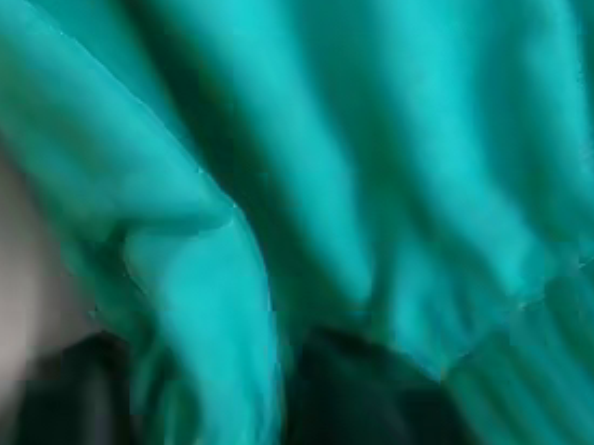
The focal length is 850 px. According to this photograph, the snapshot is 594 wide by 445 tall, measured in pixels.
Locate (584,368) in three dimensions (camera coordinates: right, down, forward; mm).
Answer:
(31, 16, 97)

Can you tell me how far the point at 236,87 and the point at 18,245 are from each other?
0.096 feet

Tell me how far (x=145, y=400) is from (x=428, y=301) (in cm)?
3.5

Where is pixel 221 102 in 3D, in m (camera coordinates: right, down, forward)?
(-0.008, -0.013, 0.093)

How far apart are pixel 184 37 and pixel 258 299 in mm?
29

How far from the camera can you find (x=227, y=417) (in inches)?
3.17

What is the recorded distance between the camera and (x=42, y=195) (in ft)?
0.29

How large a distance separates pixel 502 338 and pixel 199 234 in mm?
38

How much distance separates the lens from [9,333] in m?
0.09

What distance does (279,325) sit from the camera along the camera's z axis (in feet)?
0.32

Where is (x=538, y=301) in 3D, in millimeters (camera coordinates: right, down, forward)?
(27, 9, 101)

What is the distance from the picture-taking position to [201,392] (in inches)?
3.15

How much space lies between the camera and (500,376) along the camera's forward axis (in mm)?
98

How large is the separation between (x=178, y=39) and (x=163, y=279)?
0.03m

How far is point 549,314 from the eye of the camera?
100mm

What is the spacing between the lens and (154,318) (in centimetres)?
8.3

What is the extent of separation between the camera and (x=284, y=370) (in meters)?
0.09

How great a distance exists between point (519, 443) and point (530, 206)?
0.03 meters
